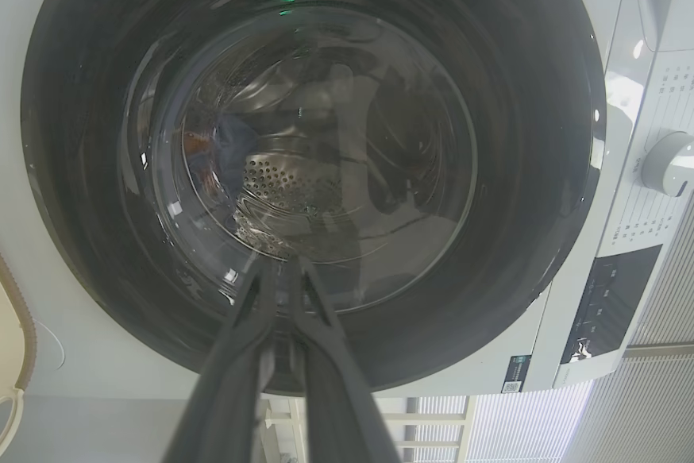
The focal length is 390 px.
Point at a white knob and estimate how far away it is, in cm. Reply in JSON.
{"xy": [678, 160], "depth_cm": 33.0}
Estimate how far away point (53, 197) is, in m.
0.368
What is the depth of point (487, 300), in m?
0.380
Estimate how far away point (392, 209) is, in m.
0.412
